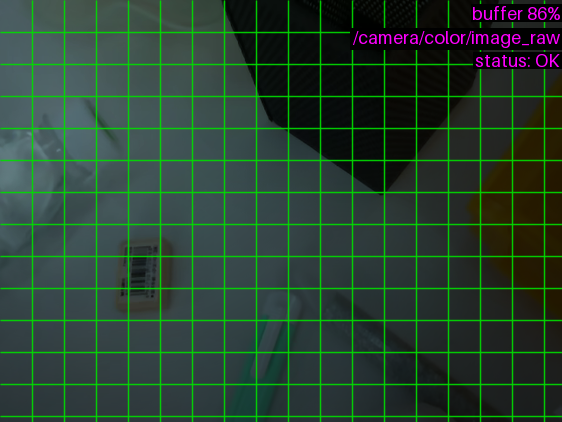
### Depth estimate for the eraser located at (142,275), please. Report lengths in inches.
9.3 inches

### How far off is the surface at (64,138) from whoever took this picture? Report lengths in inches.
9.6 inches

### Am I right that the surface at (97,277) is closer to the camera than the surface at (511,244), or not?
no

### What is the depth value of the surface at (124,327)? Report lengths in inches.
9.6 inches

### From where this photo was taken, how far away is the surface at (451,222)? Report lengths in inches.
9.3 inches

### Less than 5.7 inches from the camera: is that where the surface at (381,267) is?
no

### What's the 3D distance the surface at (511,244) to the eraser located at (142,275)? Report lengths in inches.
6.0 inches

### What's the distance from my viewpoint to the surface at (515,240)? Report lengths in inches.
6.9 inches

